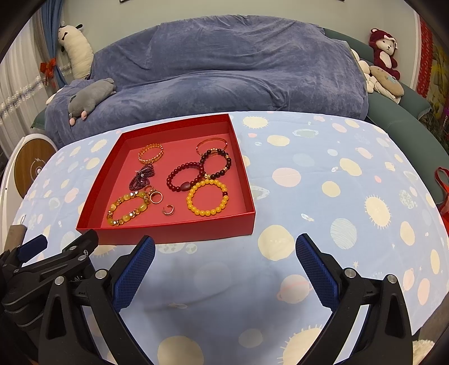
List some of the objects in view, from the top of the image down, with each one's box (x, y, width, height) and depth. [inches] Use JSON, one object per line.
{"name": "red box", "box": [77, 114, 178, 131], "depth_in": 9.1}
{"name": "black bead bracelet", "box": [200, 148, 32, 32], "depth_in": 12.2}
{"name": "dark red bead bracelet", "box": [166, 162, 39, 30], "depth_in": 10.3}
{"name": "dark bow hair tie", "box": [129, 163, 25, 28], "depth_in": 11.0}
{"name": "yellow bead bracelet", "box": [187, 179, 42, 38], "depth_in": 9.2}

